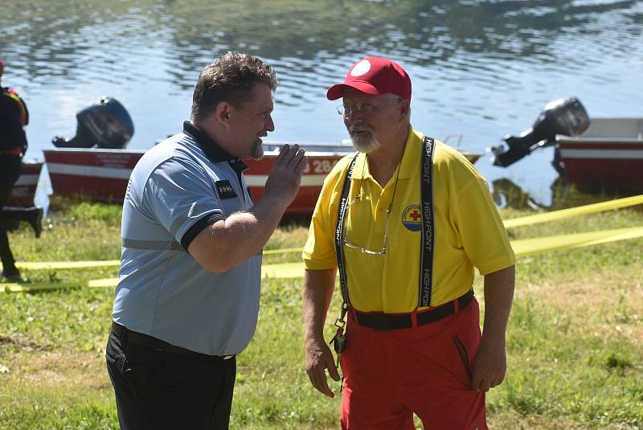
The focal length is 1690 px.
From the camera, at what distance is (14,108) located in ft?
57.7

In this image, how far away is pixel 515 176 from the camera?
115 ft

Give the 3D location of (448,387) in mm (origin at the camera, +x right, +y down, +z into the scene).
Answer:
(516, 701, 6903)

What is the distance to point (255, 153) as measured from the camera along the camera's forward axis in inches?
256

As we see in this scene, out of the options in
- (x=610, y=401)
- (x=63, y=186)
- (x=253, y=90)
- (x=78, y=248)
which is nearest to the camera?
(x=253, y=90)

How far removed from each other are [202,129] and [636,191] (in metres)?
25.9

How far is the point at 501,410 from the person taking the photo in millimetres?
10298

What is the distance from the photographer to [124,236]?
6.42 meters

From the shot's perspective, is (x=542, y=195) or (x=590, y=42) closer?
(x=542, y=195)

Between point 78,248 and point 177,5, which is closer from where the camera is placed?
point 78,248

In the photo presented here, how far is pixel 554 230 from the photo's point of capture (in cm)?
2306

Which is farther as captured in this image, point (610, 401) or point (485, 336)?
point (610, 401)

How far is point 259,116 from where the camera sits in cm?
639

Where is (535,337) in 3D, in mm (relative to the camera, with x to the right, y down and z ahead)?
(1624, 926, 12848)

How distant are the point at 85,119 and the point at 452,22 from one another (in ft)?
153

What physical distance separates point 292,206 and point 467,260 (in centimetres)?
2036

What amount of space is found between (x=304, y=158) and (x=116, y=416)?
3.47m

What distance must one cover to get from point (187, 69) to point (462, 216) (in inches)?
1850

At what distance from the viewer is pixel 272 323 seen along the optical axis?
13792 millimetres

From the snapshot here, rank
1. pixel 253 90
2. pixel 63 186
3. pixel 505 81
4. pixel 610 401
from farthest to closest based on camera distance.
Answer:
pixel 505 81 > pixel 63 186 > pixel 610 401 > pixel 253 90

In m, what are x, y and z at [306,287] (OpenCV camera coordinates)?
(-0.07, 0.33, 7.70)

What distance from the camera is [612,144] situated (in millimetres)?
30783

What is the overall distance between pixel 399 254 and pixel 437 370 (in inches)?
19.6
